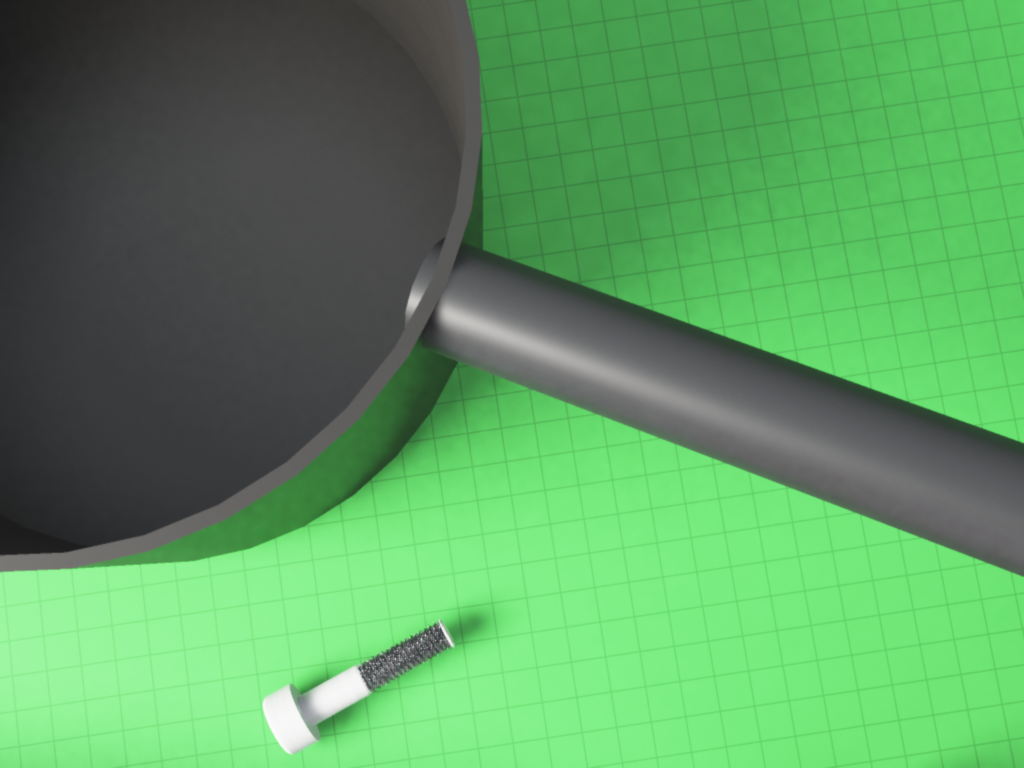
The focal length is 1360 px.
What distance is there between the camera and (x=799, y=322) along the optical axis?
13.54 inches

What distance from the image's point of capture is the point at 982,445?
228 millimetres

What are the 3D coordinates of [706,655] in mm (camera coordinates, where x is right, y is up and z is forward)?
(48, -67, 332)

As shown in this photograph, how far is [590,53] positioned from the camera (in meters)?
0.354

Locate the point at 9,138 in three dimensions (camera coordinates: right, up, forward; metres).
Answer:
(-0.129, 0.063, 0.348)

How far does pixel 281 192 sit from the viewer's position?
13.61 inches

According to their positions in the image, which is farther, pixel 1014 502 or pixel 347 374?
pixel 347 374

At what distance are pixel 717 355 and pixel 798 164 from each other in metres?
0.128

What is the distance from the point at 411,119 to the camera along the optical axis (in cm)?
34.8

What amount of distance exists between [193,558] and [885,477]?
16.6 centimetres

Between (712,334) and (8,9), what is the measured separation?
0.218 metres

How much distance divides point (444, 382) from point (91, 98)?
0.118 m

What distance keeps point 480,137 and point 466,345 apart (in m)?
0.039

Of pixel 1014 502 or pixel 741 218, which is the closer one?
pixel 1014 502

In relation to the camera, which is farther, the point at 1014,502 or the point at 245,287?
the point at 245,287

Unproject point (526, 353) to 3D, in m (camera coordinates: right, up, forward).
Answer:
(0.003, 0.006, 0.246)

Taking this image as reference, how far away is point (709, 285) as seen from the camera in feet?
1.133

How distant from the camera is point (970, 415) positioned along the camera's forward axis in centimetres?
34.0

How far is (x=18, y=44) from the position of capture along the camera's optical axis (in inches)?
13.85

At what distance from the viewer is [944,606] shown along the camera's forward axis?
1.095 feet

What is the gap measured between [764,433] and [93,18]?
219 mm
